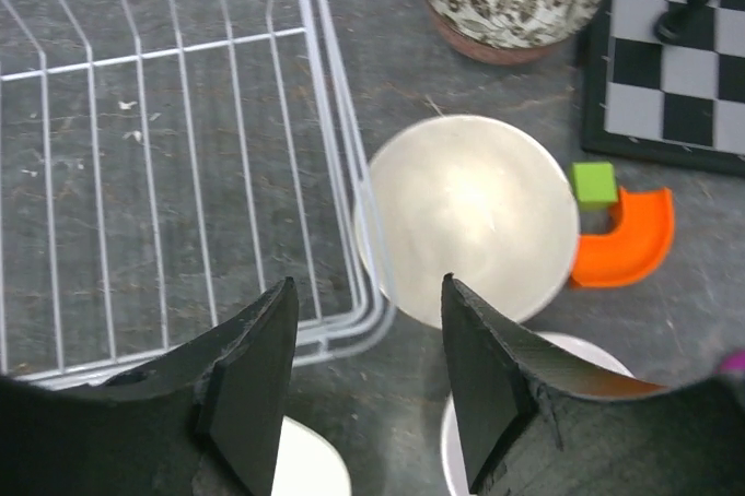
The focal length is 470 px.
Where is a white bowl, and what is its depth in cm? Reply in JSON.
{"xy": [470, 185], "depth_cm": 29.3}
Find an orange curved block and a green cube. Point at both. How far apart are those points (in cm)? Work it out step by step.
Orange curved block: at (619, 256), depth ~ 29.2 cm
Green cube: at (593, 174), depth ~ 29.3 cm
Offset in the image plane ~ 5.3 cm
Depth offset = 29.3 - 29.2 = 0.1 cm
Total distance = sqrt(offset in the image plane**2 + depth offset**2) = sqrt(5.3**2 + 0.1**2) = 5.3 cm
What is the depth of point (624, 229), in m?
0.296
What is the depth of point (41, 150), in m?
0.318
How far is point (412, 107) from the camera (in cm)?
32.9
